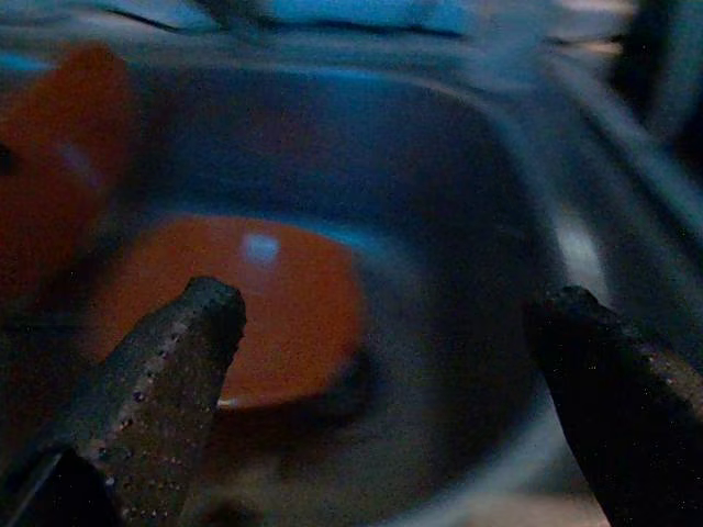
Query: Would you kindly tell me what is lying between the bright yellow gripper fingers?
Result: The fingers are dark, not bright yellow.
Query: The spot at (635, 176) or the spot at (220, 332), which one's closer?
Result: That would be the spot at (220, 332).
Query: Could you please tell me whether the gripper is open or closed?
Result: The gripper is open.
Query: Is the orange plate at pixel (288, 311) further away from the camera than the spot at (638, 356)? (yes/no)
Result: Yes
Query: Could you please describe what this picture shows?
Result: A dim, blurry view from a gripper shows its two dark fingers over a metal sink with orange dishware in it.
